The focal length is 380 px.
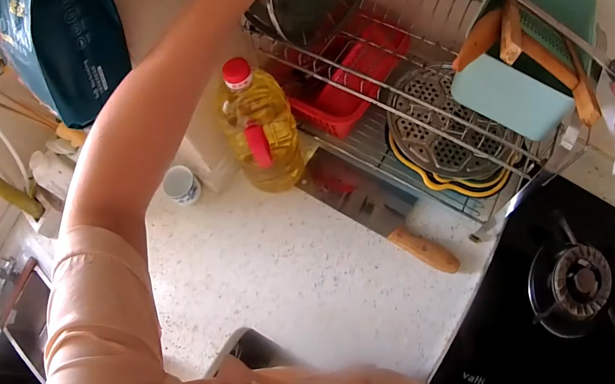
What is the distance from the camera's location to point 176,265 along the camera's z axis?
2.147ft

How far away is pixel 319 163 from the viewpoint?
70.3 centimetres

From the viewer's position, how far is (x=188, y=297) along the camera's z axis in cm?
63.3

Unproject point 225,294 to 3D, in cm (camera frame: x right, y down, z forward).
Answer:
(-14.0, 17.4, 62.5)

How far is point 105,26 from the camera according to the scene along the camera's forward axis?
0.947ft

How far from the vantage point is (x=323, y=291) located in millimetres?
610

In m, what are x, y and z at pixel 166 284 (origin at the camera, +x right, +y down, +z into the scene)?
(-0.256, 0.169, 0.647)

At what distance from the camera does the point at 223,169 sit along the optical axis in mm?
665

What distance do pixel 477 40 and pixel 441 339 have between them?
47.6 cm

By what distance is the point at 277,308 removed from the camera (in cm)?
60.6

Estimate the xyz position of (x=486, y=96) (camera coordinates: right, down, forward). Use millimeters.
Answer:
(193, -102, 374)

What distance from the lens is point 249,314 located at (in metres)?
0.607

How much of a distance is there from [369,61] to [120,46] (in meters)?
0.367

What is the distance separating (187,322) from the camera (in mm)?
613
